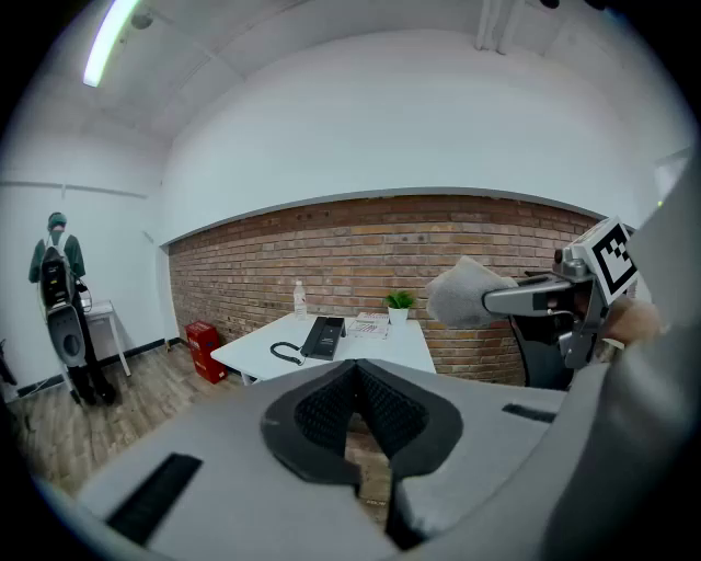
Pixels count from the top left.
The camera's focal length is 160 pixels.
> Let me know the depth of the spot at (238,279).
1196mm
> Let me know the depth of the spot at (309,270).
1019mm
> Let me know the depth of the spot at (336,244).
961mm
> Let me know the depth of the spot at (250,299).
1178mm
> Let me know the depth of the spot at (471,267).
190mm
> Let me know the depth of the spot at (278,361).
518mm
